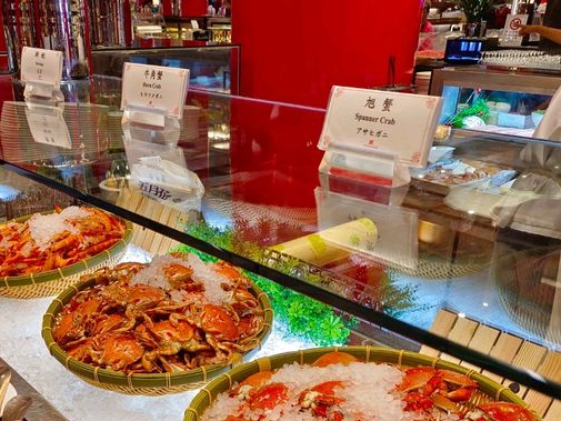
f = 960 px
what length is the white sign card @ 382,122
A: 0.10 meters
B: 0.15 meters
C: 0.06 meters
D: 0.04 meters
B
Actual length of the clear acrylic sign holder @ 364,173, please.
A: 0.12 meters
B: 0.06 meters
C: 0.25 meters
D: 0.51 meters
A
